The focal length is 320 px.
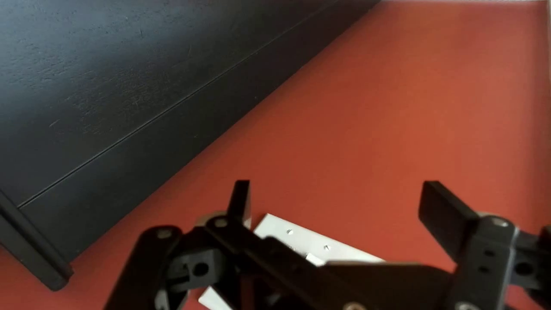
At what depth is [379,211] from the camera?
34.4 cm

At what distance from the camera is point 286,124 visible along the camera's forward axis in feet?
1.615

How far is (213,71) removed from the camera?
1.482 ft

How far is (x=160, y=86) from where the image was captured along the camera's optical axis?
388 millimetres

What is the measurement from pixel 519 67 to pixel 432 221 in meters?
0.507

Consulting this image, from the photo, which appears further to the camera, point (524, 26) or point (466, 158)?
point (524, 26)

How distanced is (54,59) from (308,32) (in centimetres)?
46.4

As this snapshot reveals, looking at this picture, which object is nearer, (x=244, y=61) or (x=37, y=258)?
(x=37, y=258)

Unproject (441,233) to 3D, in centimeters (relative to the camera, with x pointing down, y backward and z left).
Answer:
(3.4, -14.0, -7.3)

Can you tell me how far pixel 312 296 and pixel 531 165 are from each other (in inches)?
15.64

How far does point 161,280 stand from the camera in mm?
87

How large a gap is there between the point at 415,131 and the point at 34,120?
43.1 centimetres

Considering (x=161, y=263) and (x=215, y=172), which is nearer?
(x=161, y=263)

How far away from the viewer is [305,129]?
0.473 metres

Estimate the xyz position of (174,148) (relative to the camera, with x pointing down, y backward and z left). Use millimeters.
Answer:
(-11, -428, 138)

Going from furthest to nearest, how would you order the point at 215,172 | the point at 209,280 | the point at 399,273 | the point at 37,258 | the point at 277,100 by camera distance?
1. the point at 277,100
2. the point at 215,172
3. the point at 37,258
4. the point at 209,280
5. the point at 399,273

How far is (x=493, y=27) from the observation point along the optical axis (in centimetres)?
62.4

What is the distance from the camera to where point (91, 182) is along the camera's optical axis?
0.346 m

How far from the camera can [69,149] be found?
1.054 ft

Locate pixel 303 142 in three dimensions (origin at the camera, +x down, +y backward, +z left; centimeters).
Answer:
(-2.0, -45.1, -3.8)

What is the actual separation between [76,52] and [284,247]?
1.029 ft

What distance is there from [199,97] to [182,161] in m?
0.094

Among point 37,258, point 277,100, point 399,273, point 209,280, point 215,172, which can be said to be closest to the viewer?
point 399,273
